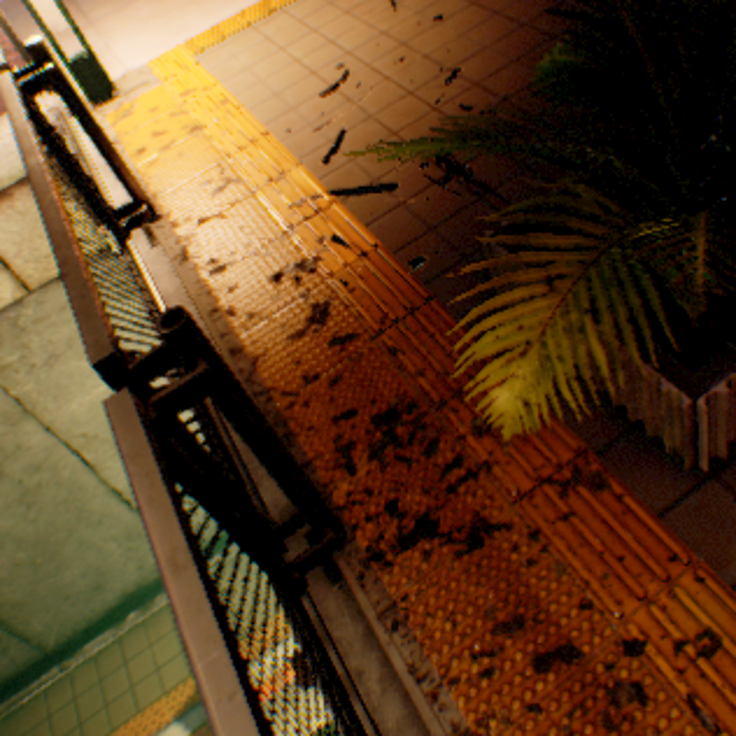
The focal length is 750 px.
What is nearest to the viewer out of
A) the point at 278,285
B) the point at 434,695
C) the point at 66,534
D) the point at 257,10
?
the point at 434,695

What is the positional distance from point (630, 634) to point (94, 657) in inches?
369

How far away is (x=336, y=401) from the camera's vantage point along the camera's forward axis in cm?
311

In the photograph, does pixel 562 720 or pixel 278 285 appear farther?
pixel 278 285

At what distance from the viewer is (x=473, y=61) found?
4.39 metres

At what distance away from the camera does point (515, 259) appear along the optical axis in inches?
75.8

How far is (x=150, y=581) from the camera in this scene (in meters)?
10.2

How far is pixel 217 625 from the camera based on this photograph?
139cm

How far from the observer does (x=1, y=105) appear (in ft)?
19.4

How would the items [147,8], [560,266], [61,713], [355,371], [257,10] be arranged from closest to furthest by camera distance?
[560,266], [355,371], [257,10], [147,8], [61,713]

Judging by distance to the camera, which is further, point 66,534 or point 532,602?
point 66,534

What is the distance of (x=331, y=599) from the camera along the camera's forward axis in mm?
2724

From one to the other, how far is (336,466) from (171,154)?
2.86 m

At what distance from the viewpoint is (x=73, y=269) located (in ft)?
7.33

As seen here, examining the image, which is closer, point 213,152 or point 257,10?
point 213,152

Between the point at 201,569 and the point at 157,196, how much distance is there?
11.6ft

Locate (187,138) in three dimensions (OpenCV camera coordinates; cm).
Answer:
(-121, -157, 488)

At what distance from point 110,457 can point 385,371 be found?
6.27m

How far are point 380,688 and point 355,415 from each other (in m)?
0.98

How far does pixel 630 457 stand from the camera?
2.57 m

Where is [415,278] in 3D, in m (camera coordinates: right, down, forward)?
(0.22, -0.43, 3.40)

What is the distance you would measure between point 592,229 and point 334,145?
8.71ft

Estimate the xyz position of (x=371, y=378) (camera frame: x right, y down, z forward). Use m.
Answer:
(0.02, 0.02, 3.13)
